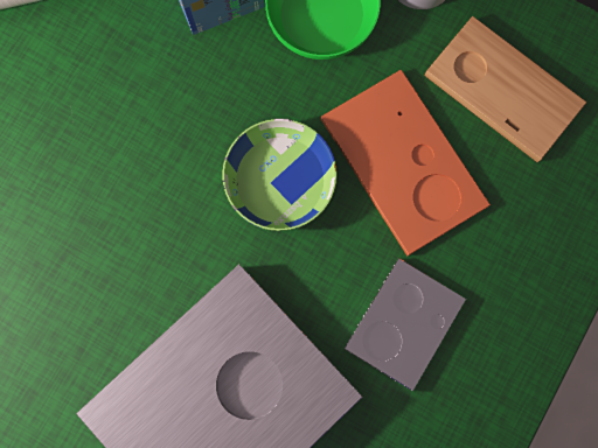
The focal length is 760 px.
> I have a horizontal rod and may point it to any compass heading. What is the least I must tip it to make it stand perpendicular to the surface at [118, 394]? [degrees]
90
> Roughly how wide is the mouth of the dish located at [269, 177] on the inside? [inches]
3.7
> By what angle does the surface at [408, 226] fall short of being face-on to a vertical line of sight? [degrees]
0
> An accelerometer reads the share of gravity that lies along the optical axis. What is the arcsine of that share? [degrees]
81
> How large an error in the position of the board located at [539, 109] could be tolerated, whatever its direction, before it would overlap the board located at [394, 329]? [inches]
5.5
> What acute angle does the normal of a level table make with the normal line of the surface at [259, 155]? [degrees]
0
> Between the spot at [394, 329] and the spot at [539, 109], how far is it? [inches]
9.2
